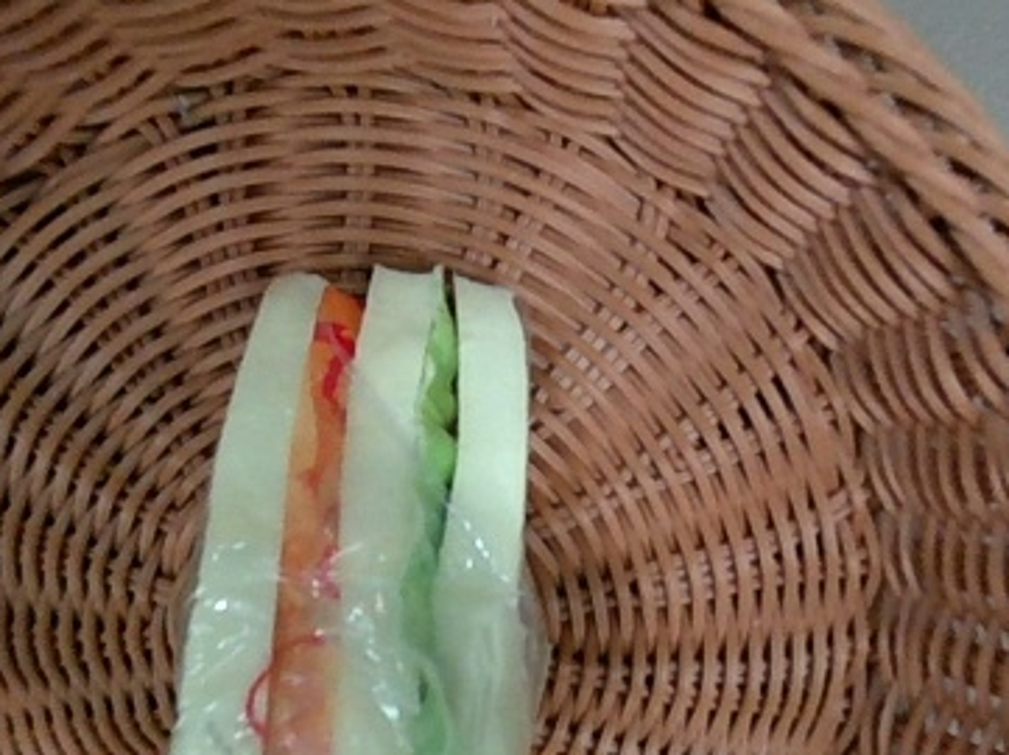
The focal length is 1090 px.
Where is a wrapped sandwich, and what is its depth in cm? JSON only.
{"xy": [350, 714], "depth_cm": 15.1}
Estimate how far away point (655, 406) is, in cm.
21.5
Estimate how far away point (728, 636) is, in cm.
22.7
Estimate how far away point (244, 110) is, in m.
0.203
